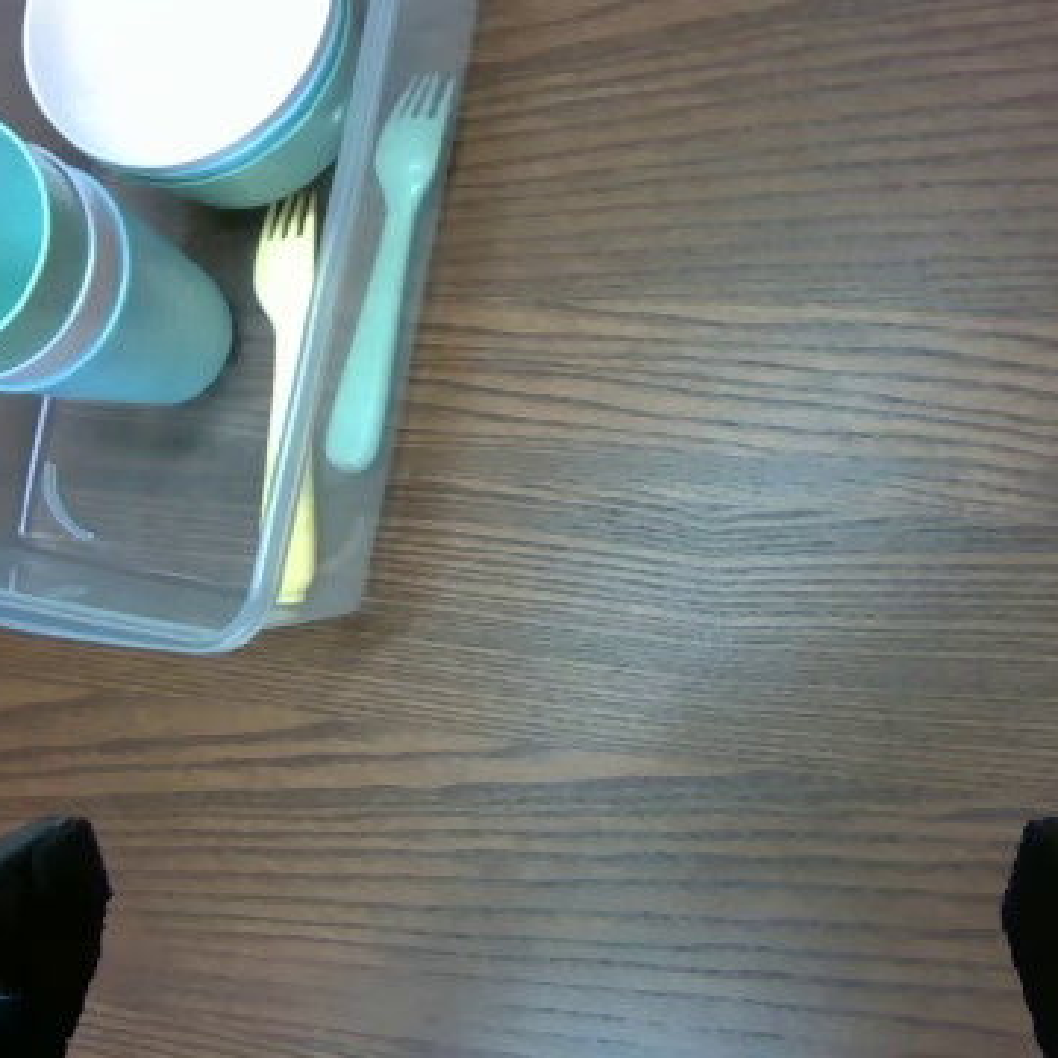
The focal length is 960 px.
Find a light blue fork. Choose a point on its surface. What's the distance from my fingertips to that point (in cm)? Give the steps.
Where the fingertips would meet: at (539, 875), depth ≈ 9.5 cm
Light blue fork: at (415, 127), depth ≈ 31.8 cm
Ahead = object depth - fingertip depth = 31.8 - 9.5 = 22.3 cm
Right of the fingertips ≈ -4.2 cm
Down from the fingertips ≈ -16.8 cm
Distance = √(ahead² + right² + down²) = √(22.3² + (-4.2)² + (-16.8)²) = 28.2 cm
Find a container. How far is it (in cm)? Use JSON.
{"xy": [42, 515], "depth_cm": 39.7}
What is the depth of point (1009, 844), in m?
0.306
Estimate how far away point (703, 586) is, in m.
0.336
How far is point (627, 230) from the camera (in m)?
0.355
